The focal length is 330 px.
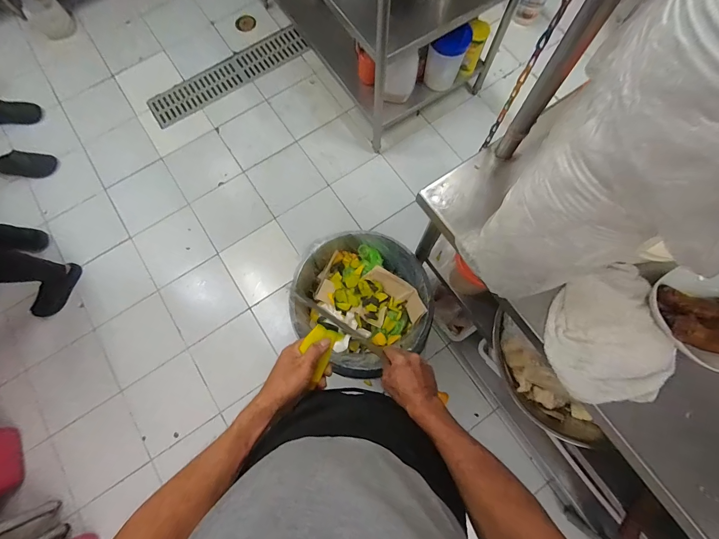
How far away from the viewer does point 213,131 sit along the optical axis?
64.44 inches

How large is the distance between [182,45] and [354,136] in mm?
1058

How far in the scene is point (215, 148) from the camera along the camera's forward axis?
1.603 metres

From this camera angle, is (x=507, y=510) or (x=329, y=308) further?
(x=329, y=308)

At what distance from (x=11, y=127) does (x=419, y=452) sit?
2245 mm

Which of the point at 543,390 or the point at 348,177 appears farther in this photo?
the point at 348,177

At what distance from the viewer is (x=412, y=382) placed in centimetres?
54.0

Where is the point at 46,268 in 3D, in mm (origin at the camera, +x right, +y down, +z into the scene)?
(-1325, -3, 1389)

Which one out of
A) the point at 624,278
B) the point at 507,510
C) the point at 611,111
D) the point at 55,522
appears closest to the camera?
the point at 611,111

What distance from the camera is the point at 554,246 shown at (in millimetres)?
364

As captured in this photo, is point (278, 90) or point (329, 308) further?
point (278, 90)

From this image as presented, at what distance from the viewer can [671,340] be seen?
47.3cm

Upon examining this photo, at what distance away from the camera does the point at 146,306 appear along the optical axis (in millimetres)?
1392

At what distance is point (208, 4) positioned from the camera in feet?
5.663

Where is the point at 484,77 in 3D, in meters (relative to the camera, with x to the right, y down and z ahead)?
(0.576, -0.885, 1.512)

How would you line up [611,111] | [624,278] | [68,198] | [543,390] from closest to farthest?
1. [611,111]
2. [624,278]
3. [543,390]
4. [68,198]

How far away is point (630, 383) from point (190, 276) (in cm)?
148.7

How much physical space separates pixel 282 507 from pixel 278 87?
183.5 centimetres

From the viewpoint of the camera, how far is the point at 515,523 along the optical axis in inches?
14.17

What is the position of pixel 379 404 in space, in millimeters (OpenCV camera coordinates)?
(50, 344, 835)

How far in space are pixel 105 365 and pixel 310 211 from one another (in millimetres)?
1063

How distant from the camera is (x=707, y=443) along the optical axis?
0.499m

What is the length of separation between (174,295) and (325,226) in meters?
0.721
